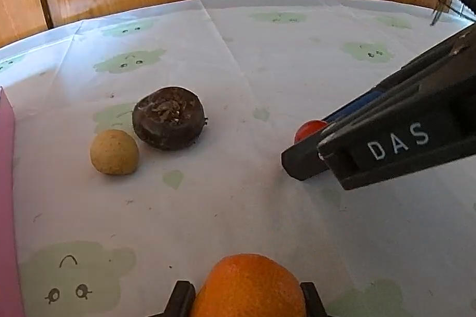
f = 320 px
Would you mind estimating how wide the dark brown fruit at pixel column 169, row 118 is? Approximately 41 millimeters.
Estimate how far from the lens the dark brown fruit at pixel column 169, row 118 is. Approximately 169 millimeters.
